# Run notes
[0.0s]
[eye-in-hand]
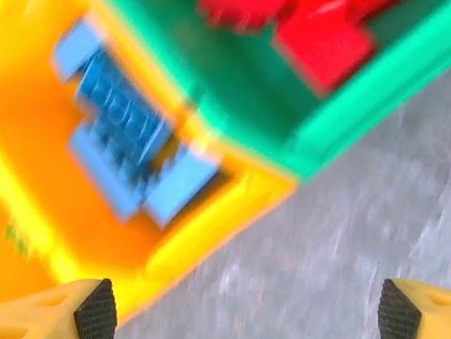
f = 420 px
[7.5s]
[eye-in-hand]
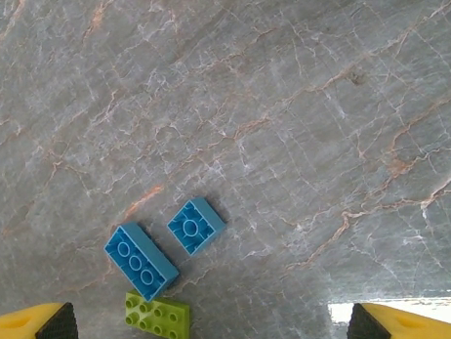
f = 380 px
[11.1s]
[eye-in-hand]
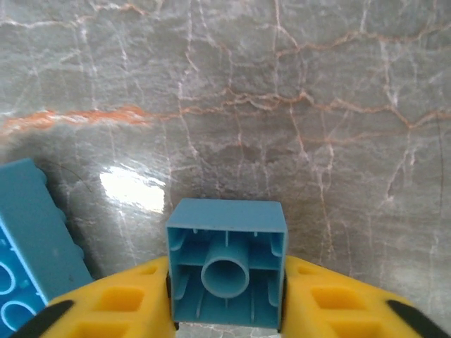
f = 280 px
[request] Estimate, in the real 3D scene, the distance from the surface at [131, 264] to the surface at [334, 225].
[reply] The distance is about 7.6 centimeters.
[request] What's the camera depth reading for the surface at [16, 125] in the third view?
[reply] 9.5 centimeters or so.
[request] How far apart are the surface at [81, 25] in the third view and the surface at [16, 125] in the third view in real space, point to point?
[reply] Estimated: 4.2 centimeters.
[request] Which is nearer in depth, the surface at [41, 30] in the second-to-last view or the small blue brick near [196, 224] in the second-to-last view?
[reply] The small blue brick near [196, 224] in the second-to-last view.
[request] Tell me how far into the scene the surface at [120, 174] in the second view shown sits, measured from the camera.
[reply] 35.0 centimeters, roughly.
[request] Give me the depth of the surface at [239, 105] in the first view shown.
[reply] It's 18.7 centimeters away.
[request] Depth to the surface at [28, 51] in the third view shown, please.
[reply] Its depth is about 8.8 centimeters.
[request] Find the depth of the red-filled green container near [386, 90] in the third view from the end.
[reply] 18.0 centimeters or so.
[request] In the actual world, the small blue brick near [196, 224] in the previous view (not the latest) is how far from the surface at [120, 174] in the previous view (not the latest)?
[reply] About 10.3 centimeters, straight-line.
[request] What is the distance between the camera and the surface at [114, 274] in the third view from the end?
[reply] The depth is 24.5 centimeters.
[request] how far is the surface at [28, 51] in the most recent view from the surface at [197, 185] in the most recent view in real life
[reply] Approximately 7.0 centimeters.
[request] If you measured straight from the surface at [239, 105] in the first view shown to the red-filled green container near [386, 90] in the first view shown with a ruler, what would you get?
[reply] Estimated: 6.5 centimeters.
